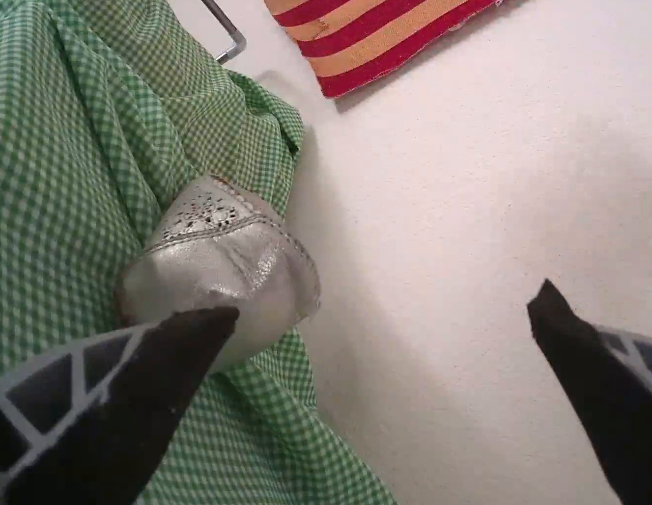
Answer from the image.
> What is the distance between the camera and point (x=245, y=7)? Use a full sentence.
From the lens, point (x=245, y=7) is about 78.0 cm away.
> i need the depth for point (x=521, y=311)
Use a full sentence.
The distance between the camera and point (x=521, y=311) comes out to 40.2 cm.
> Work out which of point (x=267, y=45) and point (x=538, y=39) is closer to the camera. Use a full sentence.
Measured from the camera, the closer of point (x=267, y=45) and point (x=538, y=39) is point (x=538, y=39).
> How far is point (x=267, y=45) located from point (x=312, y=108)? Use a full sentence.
Measured point to point, point (x=267, y=45) and point (x=312, y=108) are 17.9 cm apart.
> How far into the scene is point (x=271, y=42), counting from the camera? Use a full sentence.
The depth of point (x=271, y=42) is 70.6 cm.
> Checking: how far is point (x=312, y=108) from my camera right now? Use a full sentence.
Measured from the camera, point (x=312, y=108) is 61.0 cm away.
